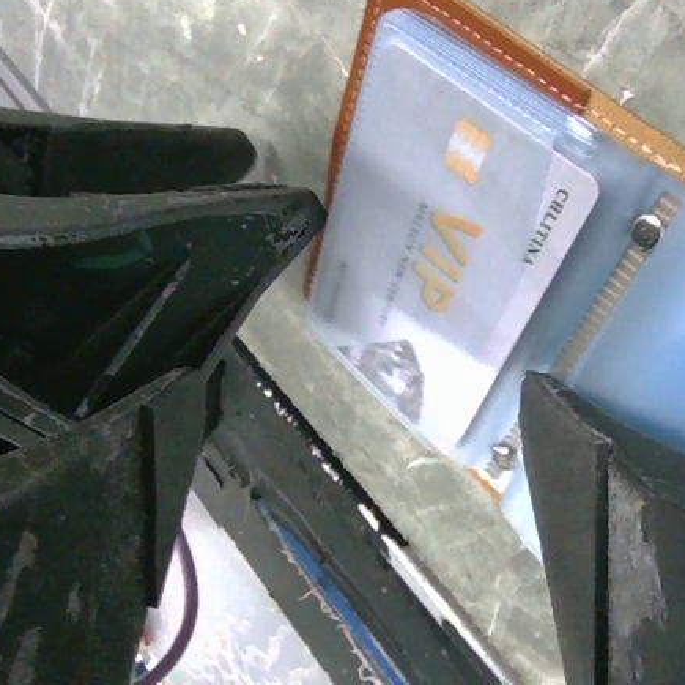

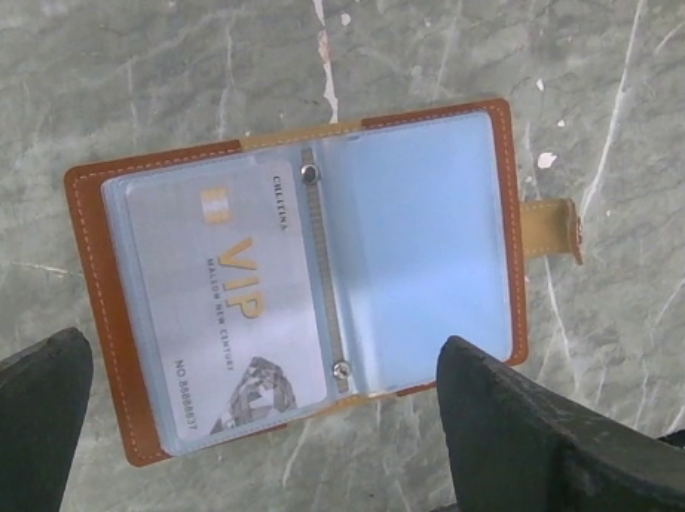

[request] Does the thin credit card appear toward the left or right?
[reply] Left
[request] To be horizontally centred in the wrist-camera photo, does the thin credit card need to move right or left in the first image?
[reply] Left
